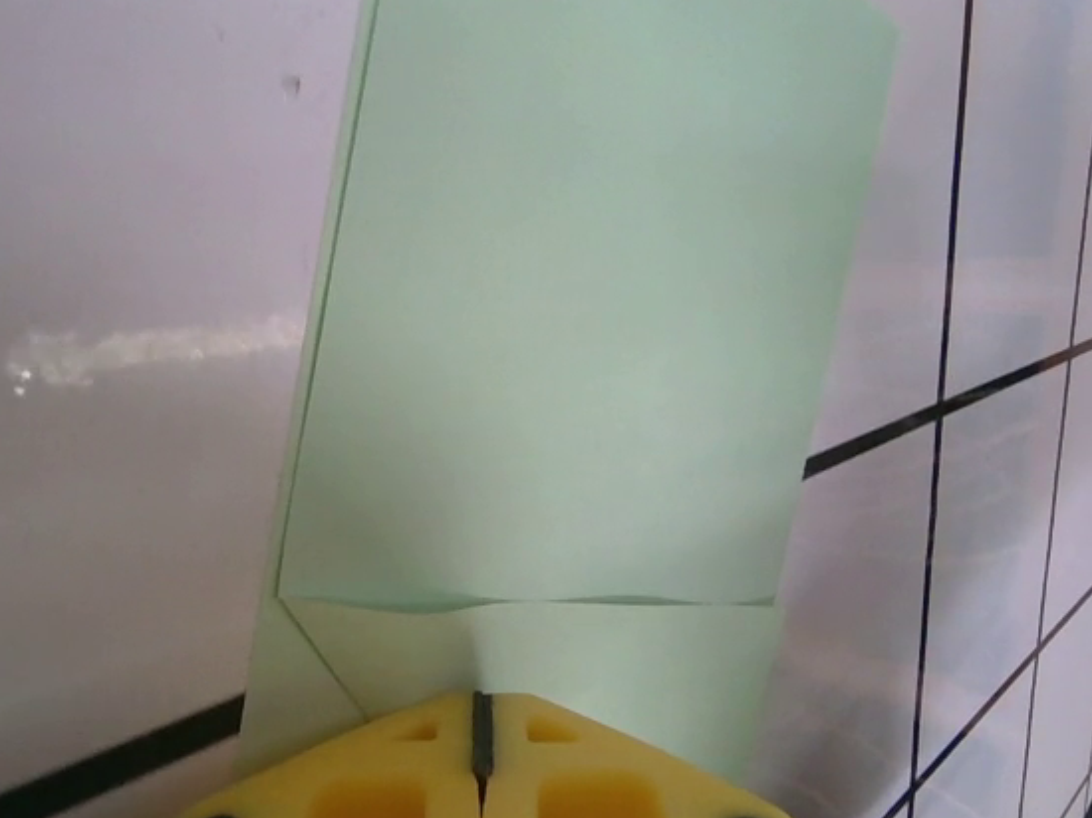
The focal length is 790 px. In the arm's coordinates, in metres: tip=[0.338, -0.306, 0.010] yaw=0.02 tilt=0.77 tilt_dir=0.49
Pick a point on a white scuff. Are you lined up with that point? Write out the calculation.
White scuff: pixel (58, 360)
Going straight down, the gripper lands at: (467, 720)
Gap right in the image ≈ -0.043 m
Gap up in the image ≈ 0.045 m
Image right, in the arm's axes = (cos(yaw), sin(yaw)) = (cos(0.02), sin(0.02)) = (1.000, 0.020)
Image up, in the arm's axes = (-sin(yaw), cos(yaw)) = (-0.020, 1.000)
Move = gap right × image right + gap up × image up = -0.043 × (1.000, 0.020) + 0.045 × (-0.020, 1.000) = (-0.044, 0.044) m
Goal = tip + move = (0.338, -0.306) + (-0.044, 0.044) = (0.294, -0.262) m
Length of the move = √((-0.044)² + 0.044²) = 0.062 m
Lined up (within 0.02 m)? 0.062 ≥ 0.02, so no
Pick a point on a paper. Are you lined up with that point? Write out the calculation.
Paper: pixel (608, 169)
Going straight down, the gripper lands at: (467, 720)
Gap right in the image ≈ 0.021 m
Gap up in the image ≈ 0.068 m
Image right, in the arm's axes = (cos(yaw), sin(yaw)) = (cos(0.02), sin(0.02)) = (1.000, 0.020)
Image up, in the arm's axes = (-sin(yaw), cos(yaw)) = (-0.020, 1.000)
Move = gap right × image right + gap up × image up = 0.021 × (1.000, 0.020) + 0.068 × (-0.020, 1.000) = (0.020, 0.068) m
Goal = tip + move = (0.338, -0.306) + (0.020, 0.068) = (0.358, -0.238) m
Length of the move = √(0.020² + 0.068²) = 0.071 m
Lined up (within 0.02 m)? 0.071 ≥ 0.02, so no
